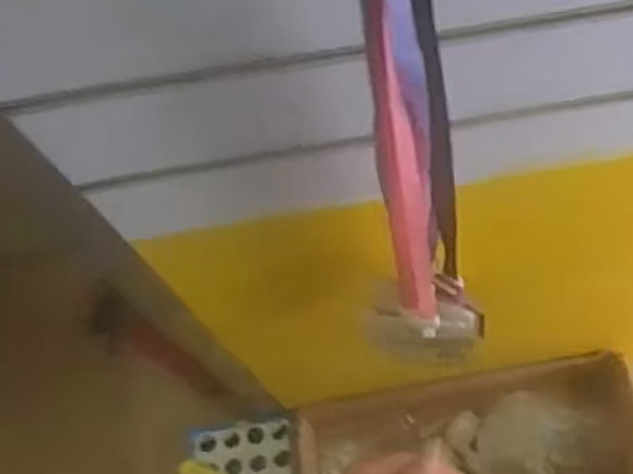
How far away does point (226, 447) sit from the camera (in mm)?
1336

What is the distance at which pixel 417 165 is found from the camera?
453mm

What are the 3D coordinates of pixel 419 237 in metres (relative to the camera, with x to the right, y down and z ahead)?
(0.065, 0.000, 0.532)

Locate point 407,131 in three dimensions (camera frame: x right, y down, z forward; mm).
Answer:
(47, -53, 429)

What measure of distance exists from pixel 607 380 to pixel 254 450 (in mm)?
546

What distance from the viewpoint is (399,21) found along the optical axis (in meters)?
0.346

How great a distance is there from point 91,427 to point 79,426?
0.022m

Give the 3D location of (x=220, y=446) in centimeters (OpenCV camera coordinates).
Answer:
(-13.9, 31.6, 133.5)

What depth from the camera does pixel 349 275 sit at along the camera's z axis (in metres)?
1.157

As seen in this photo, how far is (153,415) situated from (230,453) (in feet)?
1.053

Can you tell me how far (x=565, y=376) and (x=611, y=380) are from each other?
0.069 metres

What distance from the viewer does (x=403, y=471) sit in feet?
1.597

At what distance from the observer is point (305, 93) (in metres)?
0.664

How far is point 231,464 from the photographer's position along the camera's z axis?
1321 millimetres

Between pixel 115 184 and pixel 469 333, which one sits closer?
pixel 115 184

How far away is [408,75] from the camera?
0.383 meters

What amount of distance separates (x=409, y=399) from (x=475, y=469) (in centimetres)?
14.8

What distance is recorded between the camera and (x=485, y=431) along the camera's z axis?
131.5 cm

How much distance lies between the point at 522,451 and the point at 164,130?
0.878m
